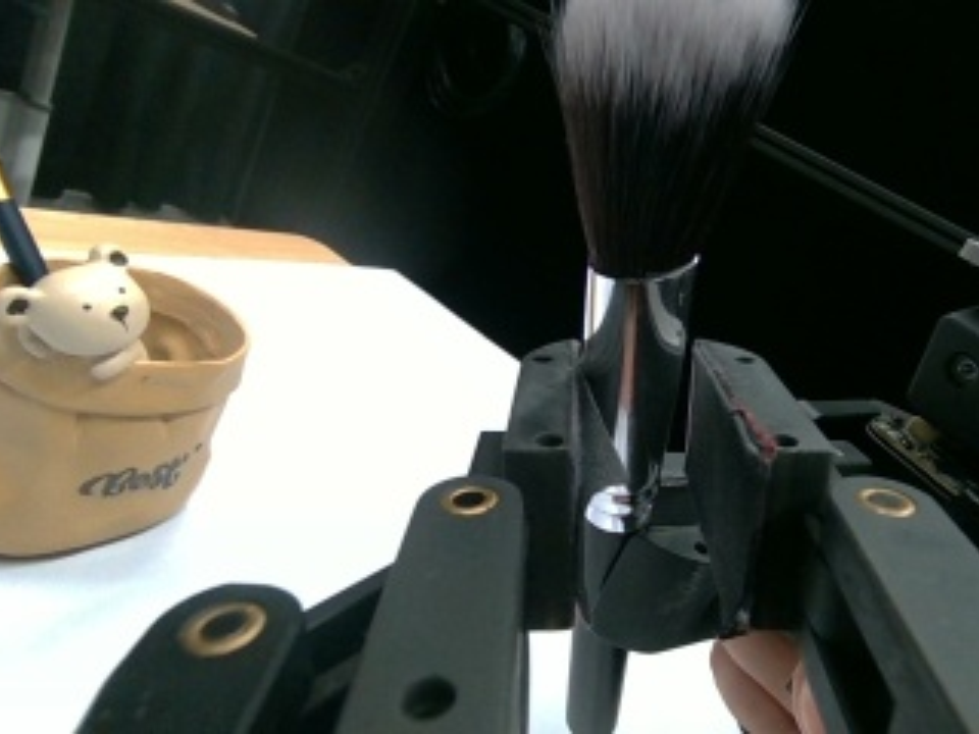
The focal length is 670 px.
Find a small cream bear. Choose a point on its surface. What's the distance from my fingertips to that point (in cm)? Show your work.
Where the fingertips would meet: at (629, 412), depth ≈ 11.4 cm
Small cream bear: at (78, 313), depth ≈ 17.5 cm
Forward = object depth − fingertip depth = 17.5 − 11.4 = 6.1 cm
Right of the fingertips ≈ -14.1 cm
Down from the fingertips ≈ -2.2 cm
Straight-line distance = √(forward² + right² + down²) = √(6.1² + (-14.1)² + (-2.2)²) = 15.5 cm
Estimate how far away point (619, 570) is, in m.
0.109
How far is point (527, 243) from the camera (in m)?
1.118
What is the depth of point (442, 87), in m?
1.199
